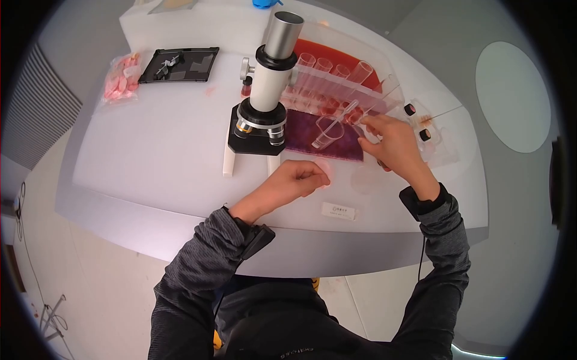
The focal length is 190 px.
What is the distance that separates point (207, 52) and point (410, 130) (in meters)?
0.511

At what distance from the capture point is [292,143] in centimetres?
39.0

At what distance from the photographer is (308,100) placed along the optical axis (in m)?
0.394

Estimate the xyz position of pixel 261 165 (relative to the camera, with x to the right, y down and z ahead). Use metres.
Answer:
(-0.041, -0.033, 0.367)

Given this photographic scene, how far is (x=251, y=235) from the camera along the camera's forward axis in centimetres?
29.0

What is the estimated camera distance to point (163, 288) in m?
0.204

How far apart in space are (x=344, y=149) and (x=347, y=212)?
0.489 feet

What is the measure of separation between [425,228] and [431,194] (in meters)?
0.068

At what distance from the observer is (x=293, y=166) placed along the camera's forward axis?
28.4 cm

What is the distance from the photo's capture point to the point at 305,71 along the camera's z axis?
0.303 meters

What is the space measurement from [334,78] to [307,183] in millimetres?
221

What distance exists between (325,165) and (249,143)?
20.0cm

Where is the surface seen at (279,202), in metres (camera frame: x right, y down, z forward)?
(-0.005, 0.030, 0.271)

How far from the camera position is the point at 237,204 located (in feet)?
0.904

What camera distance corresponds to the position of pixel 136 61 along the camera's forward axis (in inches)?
12.04

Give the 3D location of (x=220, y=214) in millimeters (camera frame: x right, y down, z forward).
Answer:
(-93, 48, 265)

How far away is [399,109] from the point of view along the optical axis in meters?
0.382
